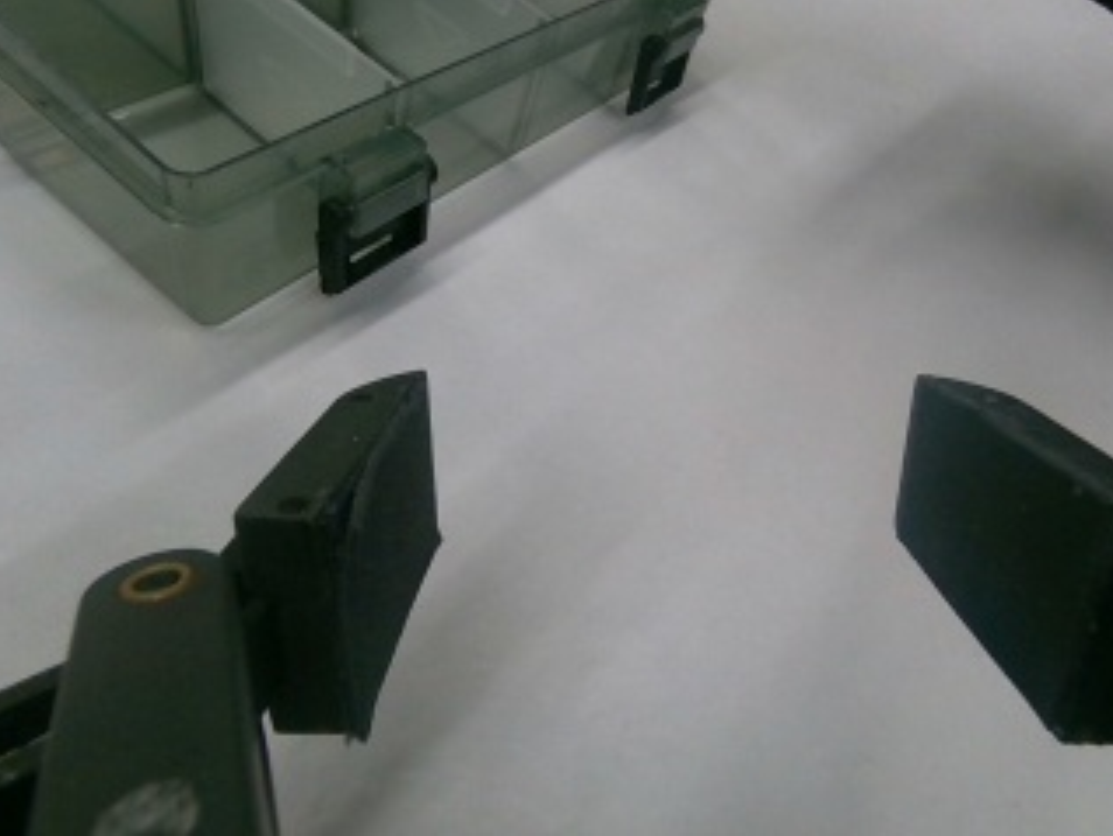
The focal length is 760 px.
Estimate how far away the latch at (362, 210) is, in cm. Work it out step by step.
Physical size ≈ 2.9 cm
Edge pixels: (316, 239), (436, 167)
Size in pixels = √((436 - 316)² + (239 - 167)²) = 140 px
Distance from the camera = focal length × physical size / size in pixels = 760 × 2.9 / 140 = 15.7 cm
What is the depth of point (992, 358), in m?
0.229
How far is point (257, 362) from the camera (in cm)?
15.3
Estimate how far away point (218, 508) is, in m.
0.136
